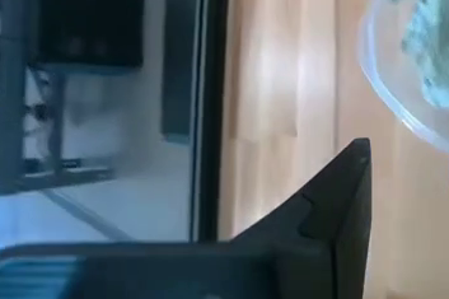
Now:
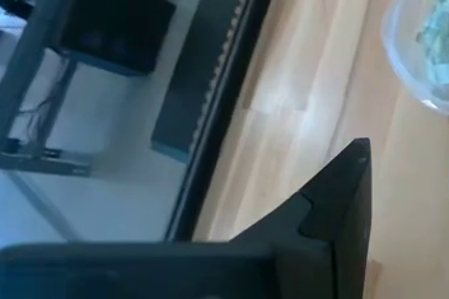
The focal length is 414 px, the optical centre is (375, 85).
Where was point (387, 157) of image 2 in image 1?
[398, 183]
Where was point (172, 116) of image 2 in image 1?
[174, 105]
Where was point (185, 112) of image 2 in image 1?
[185, 99]
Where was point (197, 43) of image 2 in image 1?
[178, 27]
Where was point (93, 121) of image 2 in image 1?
[100, 125]
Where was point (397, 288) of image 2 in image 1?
out of view
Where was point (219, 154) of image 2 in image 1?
[219, 190]
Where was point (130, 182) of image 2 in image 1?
[154, 176]
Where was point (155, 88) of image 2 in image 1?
[150, 81]
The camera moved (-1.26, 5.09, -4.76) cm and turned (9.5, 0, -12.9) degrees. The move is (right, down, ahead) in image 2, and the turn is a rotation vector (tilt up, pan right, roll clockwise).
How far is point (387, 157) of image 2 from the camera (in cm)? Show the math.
In image 1: (398, 183)
Lens distortion: small
Corrected for the turn = (398, 183) rotated by (-9.5, 0, 12.9) degrees = (368, 261)
Shift in y = 261 − 157 = 104 px
Pixels from centre = 261 − 85 = 176 px
Depth = (focal length × move down − pixels from centre × move ahead) ÷ shift = (414 × 5.09 − 176 × (-4.76)) ÷ 104 = (2107.26 − (-837.76)) ÷ 104 = 2945.02 ÷ 104 = 28.3 cm
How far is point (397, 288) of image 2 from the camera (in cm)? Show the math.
In image 1: out of view, so can't triangulate
Depth ≈ 24.8 cm
